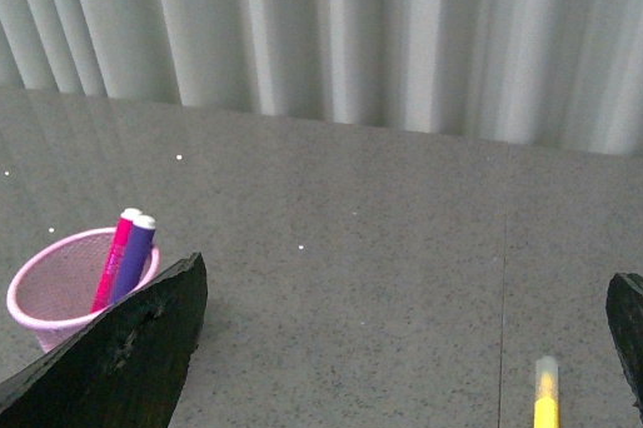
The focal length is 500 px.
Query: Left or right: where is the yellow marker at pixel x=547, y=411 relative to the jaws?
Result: right
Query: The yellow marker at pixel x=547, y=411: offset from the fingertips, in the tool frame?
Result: right 11.0 centimetres, down 23.2 centimetres, forward 12.8 centimetres
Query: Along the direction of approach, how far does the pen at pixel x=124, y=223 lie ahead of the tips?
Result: 19.5 centimetres
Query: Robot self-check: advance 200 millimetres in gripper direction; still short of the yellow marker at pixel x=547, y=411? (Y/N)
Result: N
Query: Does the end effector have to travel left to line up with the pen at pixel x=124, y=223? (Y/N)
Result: Y
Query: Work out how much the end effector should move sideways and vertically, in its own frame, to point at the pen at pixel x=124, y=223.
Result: left 17.3 centimetres, down 12.9 centimetres
